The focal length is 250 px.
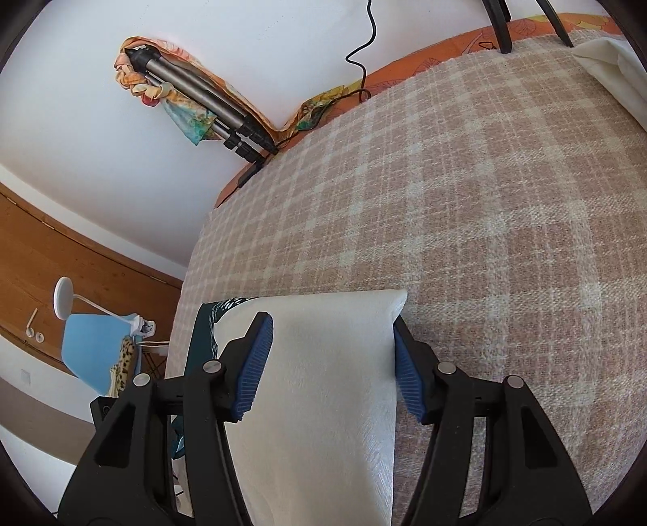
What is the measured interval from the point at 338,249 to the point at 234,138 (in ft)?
0.991

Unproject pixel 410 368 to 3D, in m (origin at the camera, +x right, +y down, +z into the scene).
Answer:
(0.030, 0.039, 0.078)

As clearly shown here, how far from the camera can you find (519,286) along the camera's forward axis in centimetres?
8.1

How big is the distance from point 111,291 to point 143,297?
0.741 ft

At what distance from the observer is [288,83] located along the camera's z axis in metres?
0.298

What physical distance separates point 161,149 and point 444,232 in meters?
0.616

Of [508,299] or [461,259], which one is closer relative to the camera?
[508,299]

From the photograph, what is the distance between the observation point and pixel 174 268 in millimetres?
1477

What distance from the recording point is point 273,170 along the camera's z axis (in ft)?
1.069

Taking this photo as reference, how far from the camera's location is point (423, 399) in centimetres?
6.3

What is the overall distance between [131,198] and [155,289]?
32.28 inches

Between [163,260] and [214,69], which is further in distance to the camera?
[163,260]

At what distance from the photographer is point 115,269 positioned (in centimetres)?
114.1

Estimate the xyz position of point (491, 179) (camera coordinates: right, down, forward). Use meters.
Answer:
(0.087, -0.041, 0.106)

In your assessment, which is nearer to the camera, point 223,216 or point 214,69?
point 214,69

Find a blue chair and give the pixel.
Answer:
(97, 348)

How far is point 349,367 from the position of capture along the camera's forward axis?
103 millimetres

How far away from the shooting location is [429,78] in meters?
0.171
